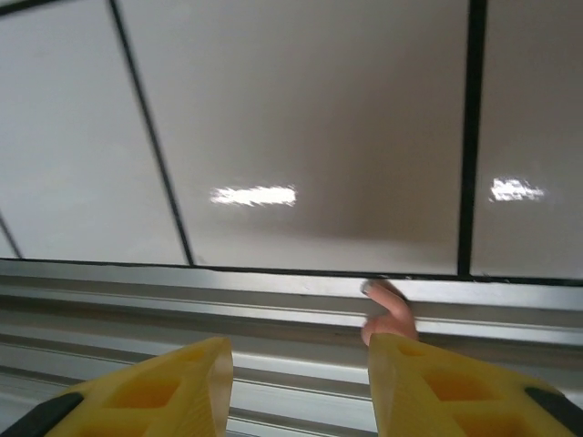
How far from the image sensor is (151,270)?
16.8 centimetres

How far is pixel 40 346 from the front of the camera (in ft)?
0.70

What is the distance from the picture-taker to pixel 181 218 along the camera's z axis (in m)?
0.14

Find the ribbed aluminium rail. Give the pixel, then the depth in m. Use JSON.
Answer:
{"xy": [136, 300], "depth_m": 0.184}

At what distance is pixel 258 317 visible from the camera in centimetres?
16.1

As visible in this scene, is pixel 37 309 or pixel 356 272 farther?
pixel 37 309

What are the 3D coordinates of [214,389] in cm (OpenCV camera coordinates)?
(-1.6, 3.6, 7.6)

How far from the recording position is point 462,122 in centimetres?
9.4

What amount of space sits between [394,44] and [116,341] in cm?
18.3

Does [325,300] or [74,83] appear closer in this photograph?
[74,83]

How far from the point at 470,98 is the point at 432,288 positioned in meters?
0.07

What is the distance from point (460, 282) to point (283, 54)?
9.4cm

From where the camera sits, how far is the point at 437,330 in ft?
0.44

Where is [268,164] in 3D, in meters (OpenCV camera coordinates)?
(-0.007, -0.019, 0.115)

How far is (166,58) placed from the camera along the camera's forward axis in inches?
4.32

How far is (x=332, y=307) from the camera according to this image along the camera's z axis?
0.15 meters

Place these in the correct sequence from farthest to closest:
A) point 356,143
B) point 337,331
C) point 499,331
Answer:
point 337,331 → point 499,331 → point 356,143

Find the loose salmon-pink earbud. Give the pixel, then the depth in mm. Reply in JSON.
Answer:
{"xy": [390, 314], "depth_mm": 138}

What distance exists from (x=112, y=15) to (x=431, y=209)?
0.371 feet
